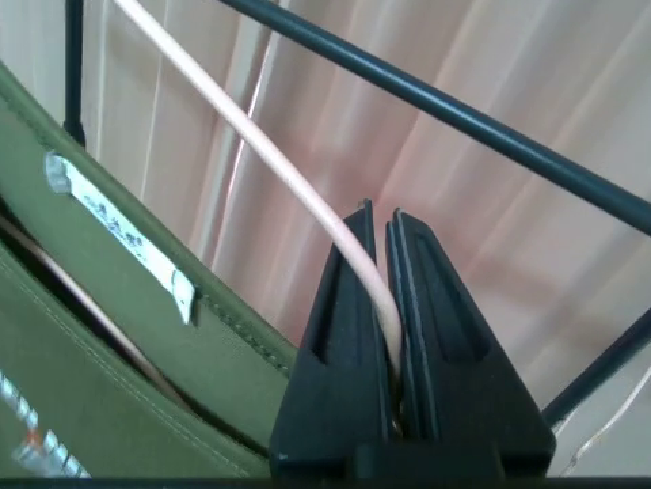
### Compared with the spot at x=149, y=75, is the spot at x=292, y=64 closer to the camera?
yes

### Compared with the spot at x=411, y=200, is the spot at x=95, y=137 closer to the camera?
no

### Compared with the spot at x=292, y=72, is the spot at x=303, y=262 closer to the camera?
no

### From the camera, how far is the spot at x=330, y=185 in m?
about 0.782 metres

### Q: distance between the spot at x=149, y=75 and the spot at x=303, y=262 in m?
about 0.449 metres

